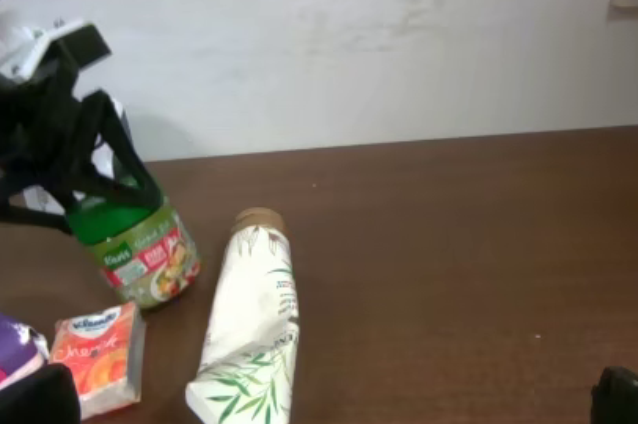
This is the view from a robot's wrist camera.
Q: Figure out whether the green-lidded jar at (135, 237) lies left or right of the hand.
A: left
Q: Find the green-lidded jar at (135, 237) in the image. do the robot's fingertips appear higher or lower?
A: lower
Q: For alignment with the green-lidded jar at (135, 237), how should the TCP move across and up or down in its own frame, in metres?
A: left 0.131 m; down 0.090 m
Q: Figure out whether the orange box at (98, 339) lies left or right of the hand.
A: left
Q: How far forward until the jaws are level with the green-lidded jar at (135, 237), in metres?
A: 0.230 m
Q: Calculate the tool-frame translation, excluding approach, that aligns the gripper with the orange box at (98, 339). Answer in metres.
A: left 0.147 m; down 0.139 m
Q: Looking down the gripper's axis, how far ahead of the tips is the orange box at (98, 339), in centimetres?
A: 18.4 cm
